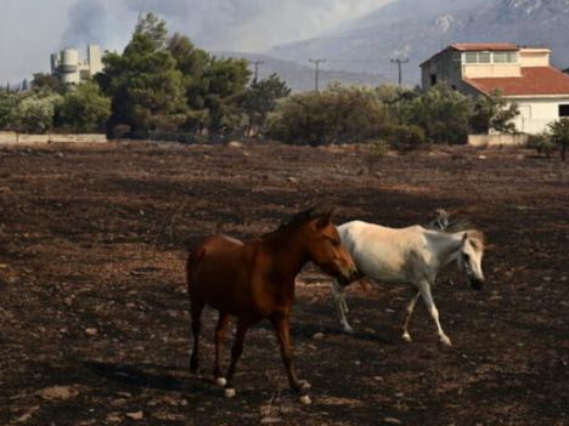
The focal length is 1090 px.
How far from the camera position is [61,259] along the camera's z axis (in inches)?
768

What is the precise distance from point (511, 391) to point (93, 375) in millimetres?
4390

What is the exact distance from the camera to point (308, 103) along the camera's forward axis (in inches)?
2979

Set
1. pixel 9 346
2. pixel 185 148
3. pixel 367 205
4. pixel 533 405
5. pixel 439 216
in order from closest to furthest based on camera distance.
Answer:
pixel 533 405 → pixel 9 346 → pixel 439 216 → pixel 367 205 → pixel 185 148

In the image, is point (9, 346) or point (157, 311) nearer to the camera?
point (9, 346)

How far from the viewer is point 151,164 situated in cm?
4358

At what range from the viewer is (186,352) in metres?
12.8

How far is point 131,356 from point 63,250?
331 inches

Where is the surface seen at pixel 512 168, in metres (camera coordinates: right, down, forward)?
(10.17, -2.01, 48.28)

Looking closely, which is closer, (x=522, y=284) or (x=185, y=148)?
(x=522, y=284)

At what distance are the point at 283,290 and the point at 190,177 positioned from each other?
27.0 meters

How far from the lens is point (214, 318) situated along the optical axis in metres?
14.9

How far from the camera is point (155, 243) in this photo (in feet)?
72.6

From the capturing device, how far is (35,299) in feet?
51.2

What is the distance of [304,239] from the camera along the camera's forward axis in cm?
1067

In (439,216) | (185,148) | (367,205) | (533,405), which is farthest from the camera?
(185,148)

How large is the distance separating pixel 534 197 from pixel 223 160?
17.7 metres

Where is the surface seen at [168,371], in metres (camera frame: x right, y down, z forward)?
(-1.25, 1.71, 11.78)

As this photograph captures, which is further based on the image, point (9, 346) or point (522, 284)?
point (522, 284)

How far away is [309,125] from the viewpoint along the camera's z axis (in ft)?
247

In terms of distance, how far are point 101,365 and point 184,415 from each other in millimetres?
2090

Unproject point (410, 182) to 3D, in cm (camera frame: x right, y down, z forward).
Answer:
(438, -106, 3781)

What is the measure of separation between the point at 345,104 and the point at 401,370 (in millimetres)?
63237
